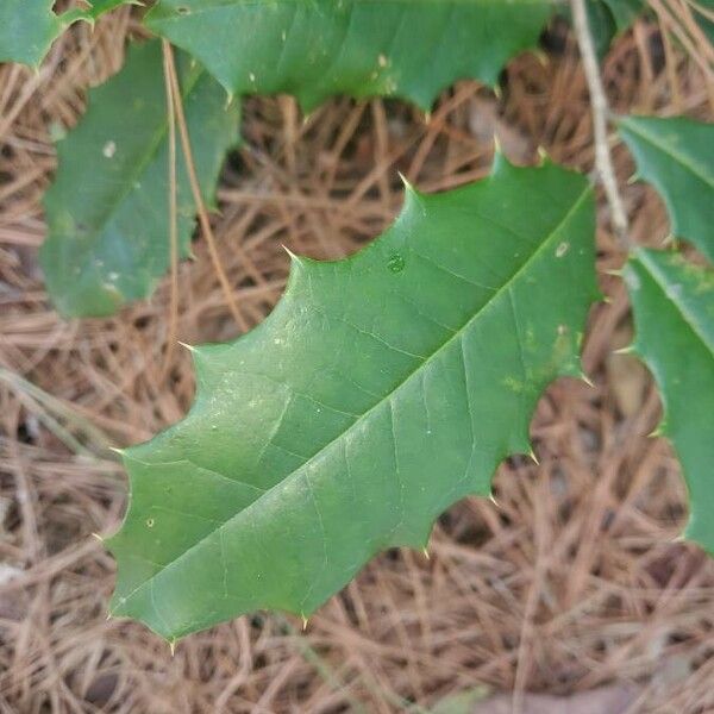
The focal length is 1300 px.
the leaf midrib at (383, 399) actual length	7.1 cm.
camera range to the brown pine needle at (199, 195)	16.5 cm.
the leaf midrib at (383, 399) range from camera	14.0 cm.
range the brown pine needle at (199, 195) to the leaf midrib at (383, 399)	4.2 cm.
